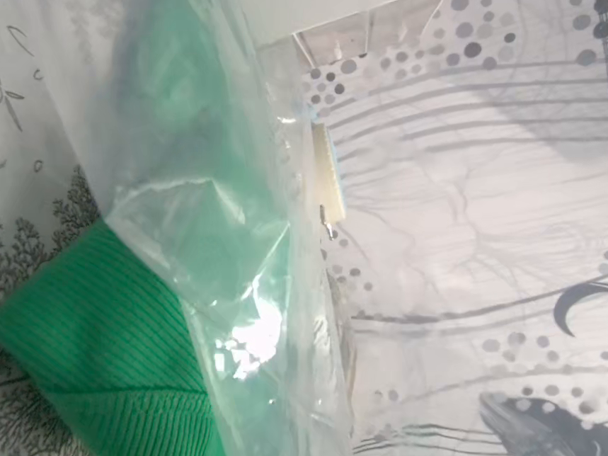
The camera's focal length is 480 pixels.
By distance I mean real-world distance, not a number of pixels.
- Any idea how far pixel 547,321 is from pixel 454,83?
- 26 centimeters
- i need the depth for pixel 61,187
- 11 centimeters
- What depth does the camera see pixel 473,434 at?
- 59 centimeters
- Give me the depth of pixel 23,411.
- 9 centimeters
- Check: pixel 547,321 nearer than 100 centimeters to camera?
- yes
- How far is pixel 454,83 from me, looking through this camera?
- 56 centimeters
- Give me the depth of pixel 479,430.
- 59 centimeters
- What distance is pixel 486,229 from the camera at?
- 57 centimeters
